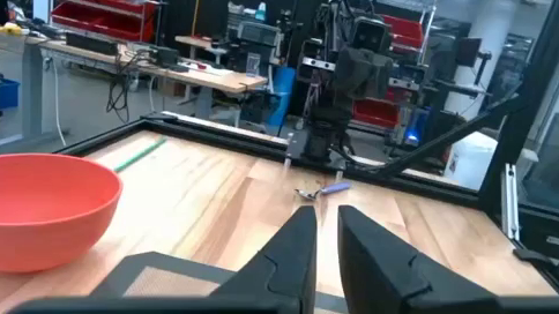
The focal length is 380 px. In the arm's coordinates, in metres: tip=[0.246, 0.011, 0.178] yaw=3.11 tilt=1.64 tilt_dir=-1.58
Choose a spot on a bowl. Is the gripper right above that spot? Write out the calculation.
Bowl: at (22, 203)
Where the gripper would land: below the picture
Offset right in the picture ~ -0.265 m
Offset up in the picture ~ 0.260 m
Picture right, in the arm's axes = (cos(yaw), sin(yaw)) = (cos(3.11), sin(3.11)) = (-1.000, 0.032)
Picture up, in the arm's axes = (-sin(yaw), cos(yaw)) = (-0.032, -1.000)
Move = offset right * picture right + offset up * picture up = -0.265 * (-1.000, 0.032) + 0.260 * (-0.032, -1.000) = (0.257, -0.268) m
New position = tip + move = (0.246, 0.011) + (0.257, -0.268) = (0.503, -0.257) m
Distance to move = sqrt(0.257**2 + (-0.268)**2) = 0.371 m
Lined up (within 0.02 m)? 0.371 >= 0.02, so no
